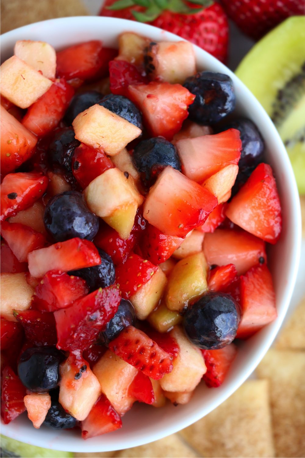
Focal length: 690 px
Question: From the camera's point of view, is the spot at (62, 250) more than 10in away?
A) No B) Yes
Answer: A)

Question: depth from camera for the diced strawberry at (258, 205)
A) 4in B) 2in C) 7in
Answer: C)

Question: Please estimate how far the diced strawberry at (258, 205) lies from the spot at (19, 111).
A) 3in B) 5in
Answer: A)

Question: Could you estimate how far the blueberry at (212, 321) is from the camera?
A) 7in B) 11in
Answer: A)

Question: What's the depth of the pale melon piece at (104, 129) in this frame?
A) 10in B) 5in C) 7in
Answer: C)

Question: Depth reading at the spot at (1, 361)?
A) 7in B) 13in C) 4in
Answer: A)

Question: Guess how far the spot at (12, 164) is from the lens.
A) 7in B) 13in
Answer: A)

